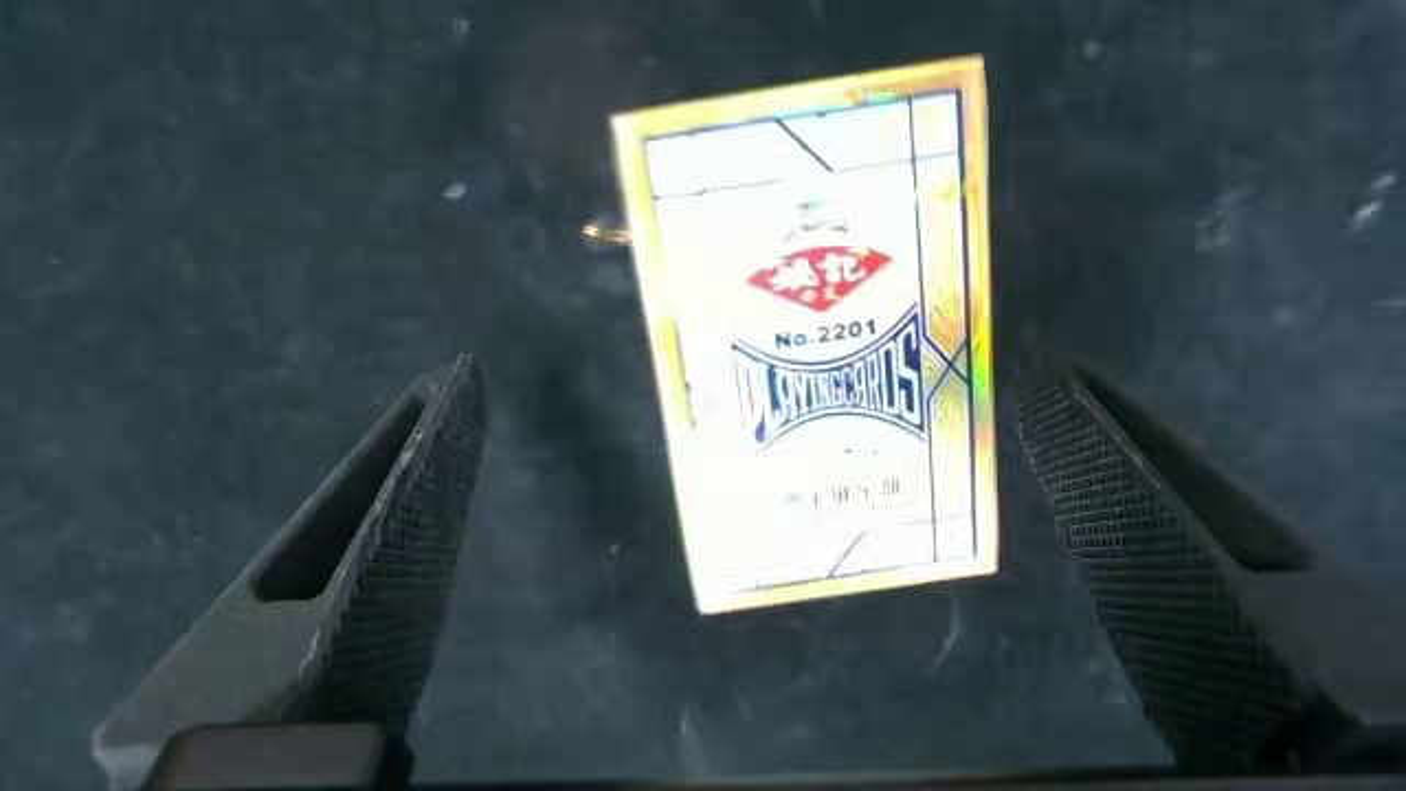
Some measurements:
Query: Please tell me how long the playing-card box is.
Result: about 9.6 cm
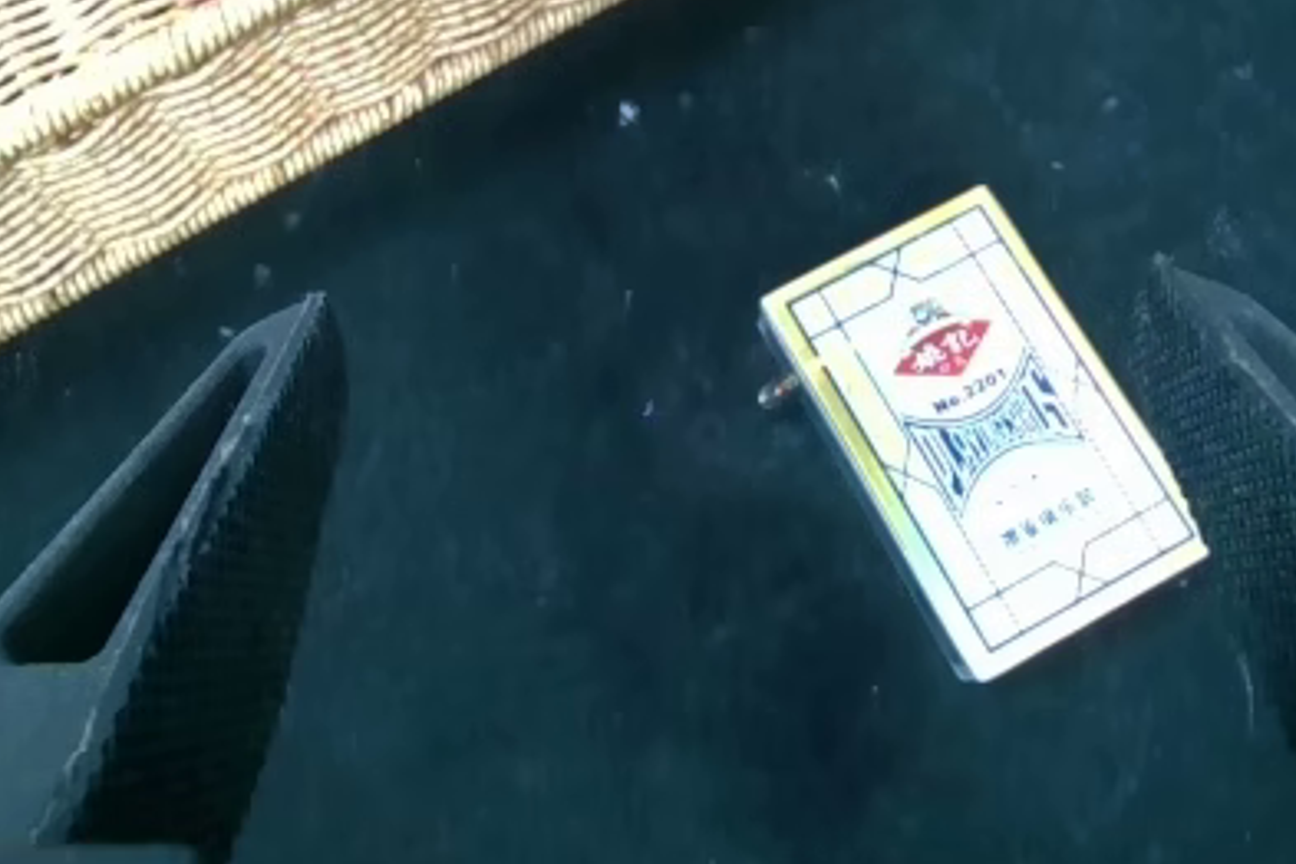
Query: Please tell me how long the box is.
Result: about 9.7 cm
